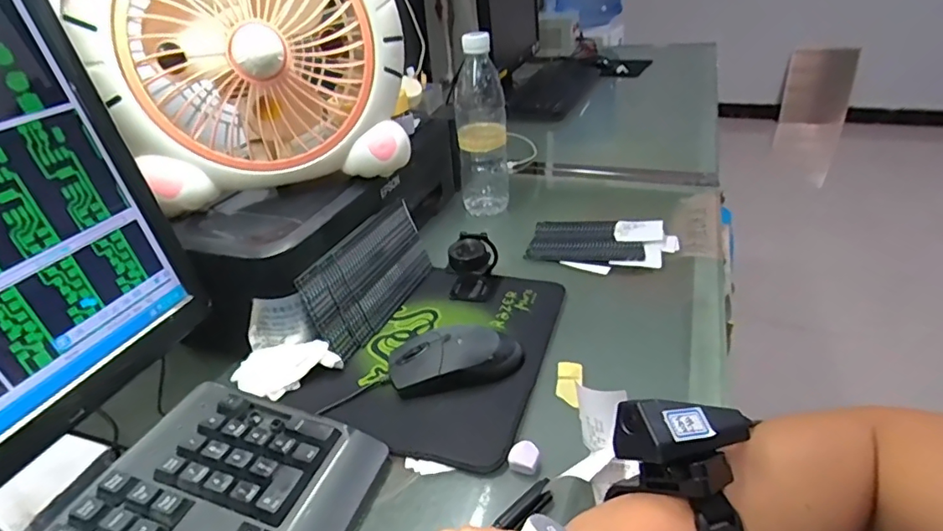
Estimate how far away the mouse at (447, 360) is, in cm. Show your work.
Opposite edges: (388, 370), (520, 345)
Physical size ≈ 11.5 cm
Apparent size = √((520 − 388)² + (370 − 345)²) = 134 px
Focal length ≈ 530 px
Depth = focal length × physical size / apparent size = 530 × 11.5 / 134 = 45.5 cm
